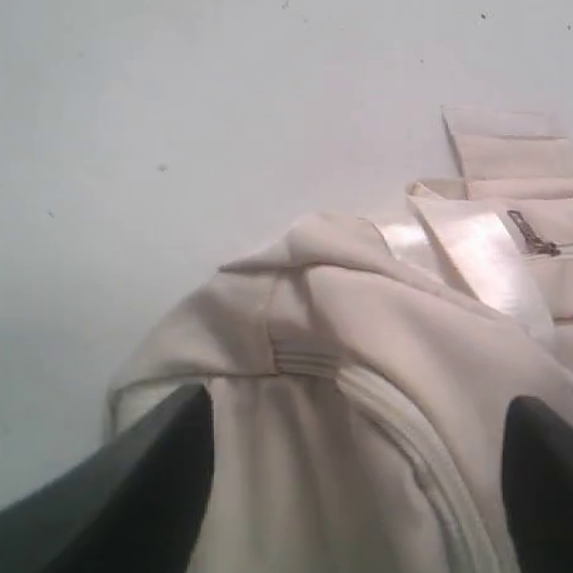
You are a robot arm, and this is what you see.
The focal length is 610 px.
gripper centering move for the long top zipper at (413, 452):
Right: 1.4 centimeters / down: 2.9 centimeters.
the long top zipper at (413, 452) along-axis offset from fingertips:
3.4 centimeters.
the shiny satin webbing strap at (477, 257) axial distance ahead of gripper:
14.8 centimeters.
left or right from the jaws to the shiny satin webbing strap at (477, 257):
Right.
